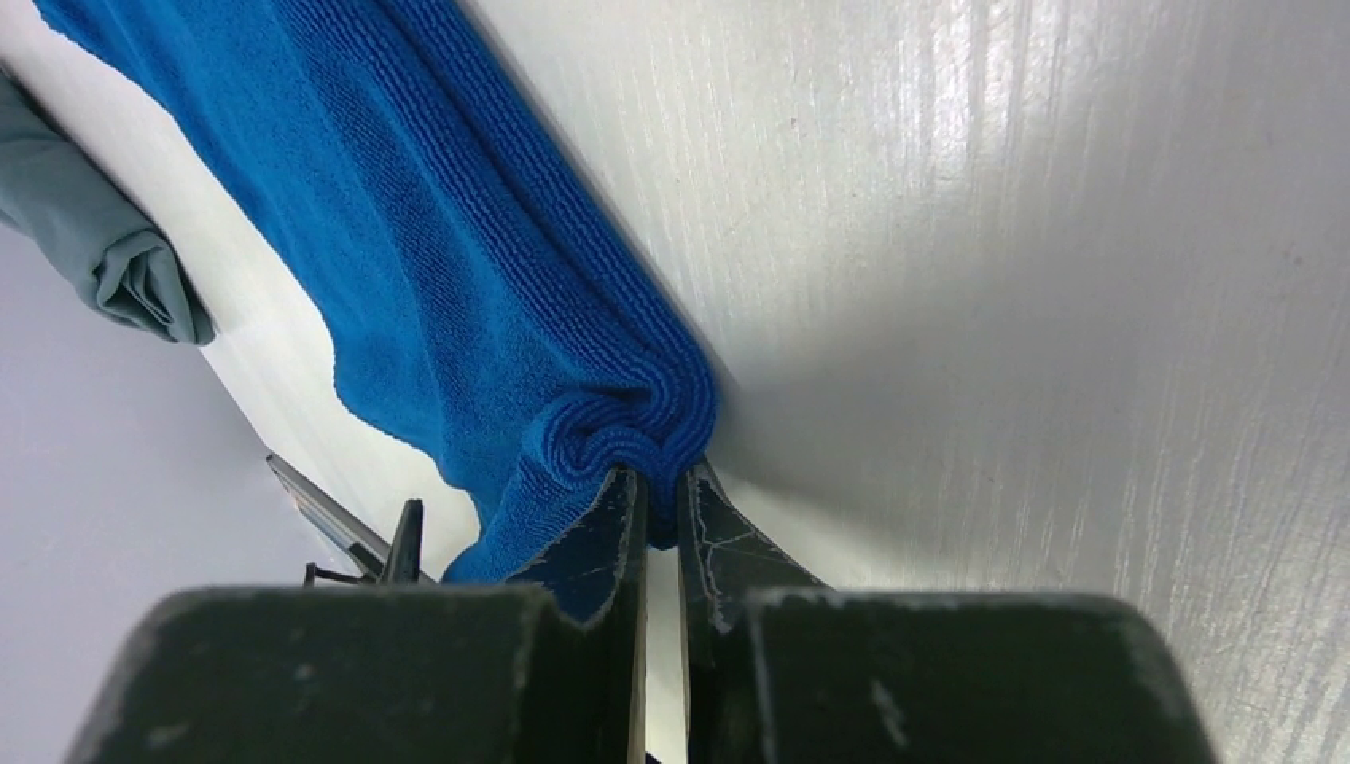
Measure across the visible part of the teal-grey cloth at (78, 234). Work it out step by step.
Real size ≈ 6.4 cm
Edge pixels: (50, 262), (121, 193)
Size in pixels = √((121 - 50)² + (262 - 193)²) = 99 px
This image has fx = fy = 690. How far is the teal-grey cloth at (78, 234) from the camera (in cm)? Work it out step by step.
Distance = focal length · real size / size in pixels = 690 · 6.4 / 99 = 44.6 cm
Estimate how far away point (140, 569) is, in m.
0.676
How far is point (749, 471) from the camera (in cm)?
14.9
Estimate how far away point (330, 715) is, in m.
0.031
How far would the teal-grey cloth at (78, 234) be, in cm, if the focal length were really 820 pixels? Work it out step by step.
Distance = focal length · real size / size in pixels = 820 · 6.4 / 99 = 53.0 cm
